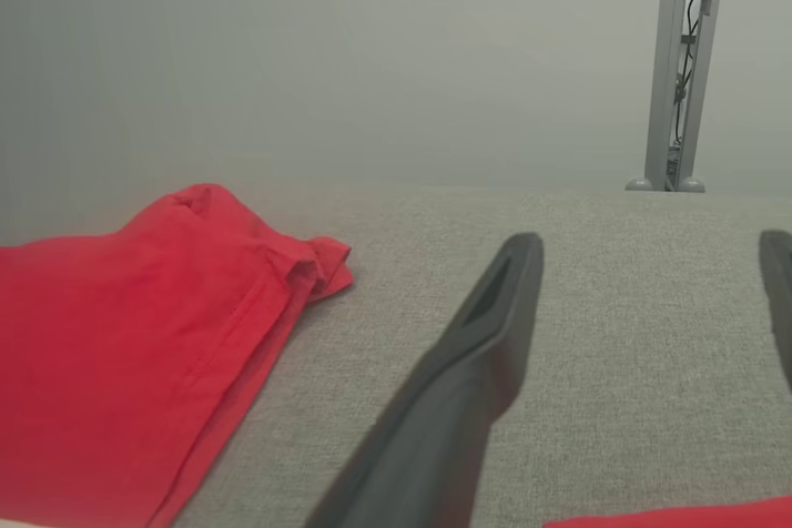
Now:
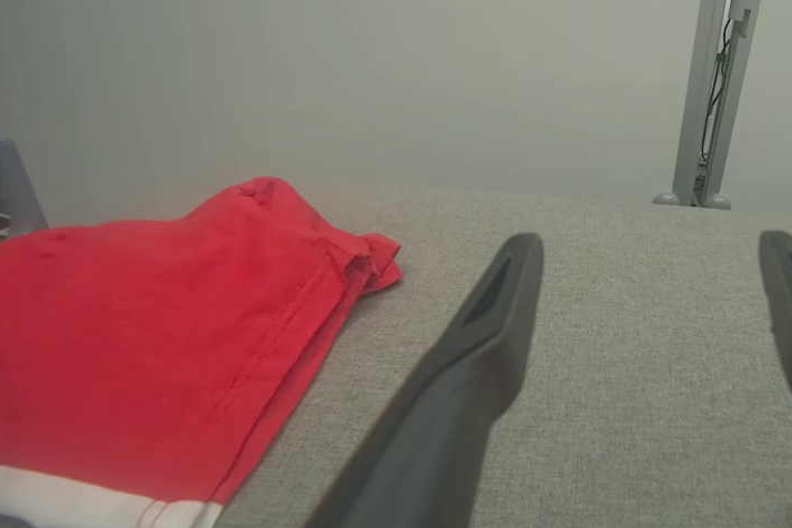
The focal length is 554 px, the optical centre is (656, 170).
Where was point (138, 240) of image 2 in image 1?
[64, 258]
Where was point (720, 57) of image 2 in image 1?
[686, 39]
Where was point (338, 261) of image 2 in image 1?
[280, 268]
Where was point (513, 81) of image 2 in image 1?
[474, 72]
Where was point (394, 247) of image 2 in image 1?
[343, 250]
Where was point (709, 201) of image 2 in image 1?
[682, 185]
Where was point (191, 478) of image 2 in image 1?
[124, 508]
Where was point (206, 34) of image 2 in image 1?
[149, 38]
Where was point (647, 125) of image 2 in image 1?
[615, 111]
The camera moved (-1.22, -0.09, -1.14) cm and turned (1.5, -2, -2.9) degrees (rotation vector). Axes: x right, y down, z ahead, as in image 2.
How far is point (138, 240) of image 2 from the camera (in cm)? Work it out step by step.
In image 1: (64, 258)
Lens distortion: too large to triangulate
Depth ≈ 26.3 cm
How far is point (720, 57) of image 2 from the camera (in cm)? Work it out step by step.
In image 1: (686, 39)
Lens distortion: small
With the camera's turn undone = (686, 39) rotated by (-1.5, 2, 2.9) degrees = (711, 56)
Parallax in x = 711 - 720 = -9 px, too small to triangulate
Depth ≈ 72.1 cm
